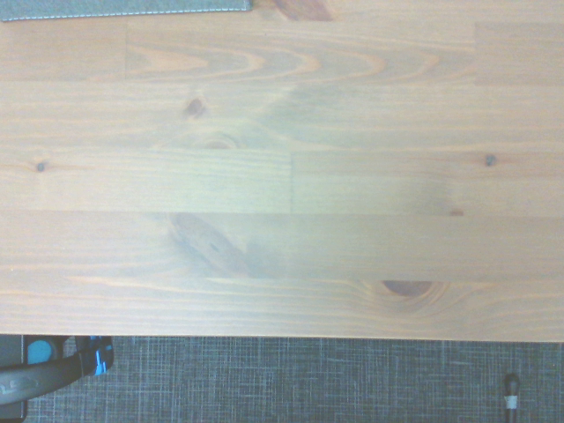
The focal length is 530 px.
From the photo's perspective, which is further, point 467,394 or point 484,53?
point 467,394

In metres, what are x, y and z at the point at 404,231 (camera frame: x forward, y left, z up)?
(0.369, -0.084, -0.013)

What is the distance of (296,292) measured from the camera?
36.8 cm

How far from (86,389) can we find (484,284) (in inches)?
36.16

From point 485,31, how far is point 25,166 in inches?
13.13

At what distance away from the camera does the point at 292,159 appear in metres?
0.373

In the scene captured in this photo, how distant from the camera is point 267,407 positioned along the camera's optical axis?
1.061 m

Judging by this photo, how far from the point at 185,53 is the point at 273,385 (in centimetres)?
82.4

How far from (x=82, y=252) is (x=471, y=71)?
0.297 metres

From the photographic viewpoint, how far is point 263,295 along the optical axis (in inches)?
14.50

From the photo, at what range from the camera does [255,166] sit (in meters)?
0.373

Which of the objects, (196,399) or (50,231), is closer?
(50,231)

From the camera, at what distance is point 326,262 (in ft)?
1.209

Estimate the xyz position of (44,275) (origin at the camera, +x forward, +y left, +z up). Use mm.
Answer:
(373, 164, -43)

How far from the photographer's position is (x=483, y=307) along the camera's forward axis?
14.37 inches

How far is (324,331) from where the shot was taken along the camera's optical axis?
366mm

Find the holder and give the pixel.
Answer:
(122, 10)
